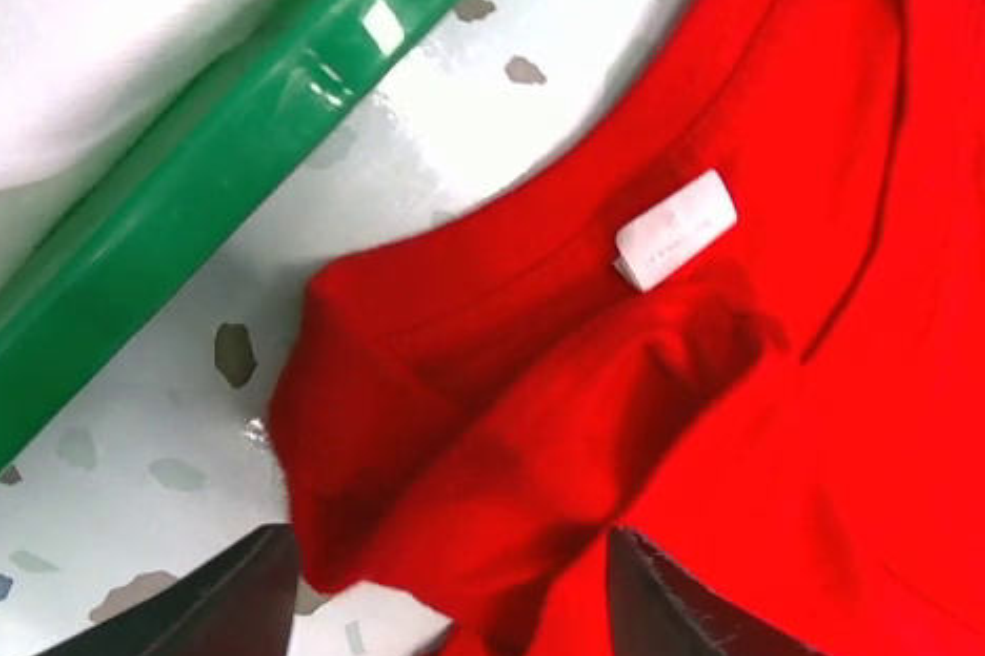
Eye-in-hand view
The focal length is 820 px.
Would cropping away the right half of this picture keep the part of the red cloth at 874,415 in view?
no
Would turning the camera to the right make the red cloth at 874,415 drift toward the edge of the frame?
no
